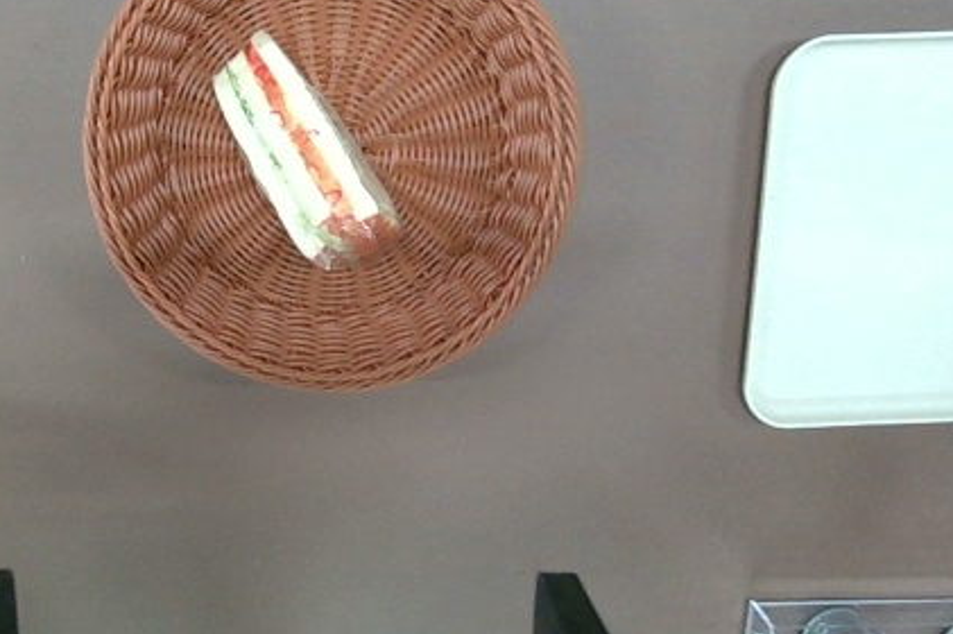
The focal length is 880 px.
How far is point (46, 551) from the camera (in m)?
0.66
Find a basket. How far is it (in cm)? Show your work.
Pixel: (492, 64)
Edges: (82, 141), (580, 141)
Span in the image = 580 − 82 = 498 px
Actual span ≈ 29.2 cm
Distance = focal length × actual span ÷ span in the image = 880 × 29.2 ÷ 498 = 51.6 cm
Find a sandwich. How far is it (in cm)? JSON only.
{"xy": [299, 150], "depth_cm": 47.9}
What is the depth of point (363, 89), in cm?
54.1
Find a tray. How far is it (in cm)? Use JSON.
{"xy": [917, 223], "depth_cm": 58.2}
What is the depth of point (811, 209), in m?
0.58
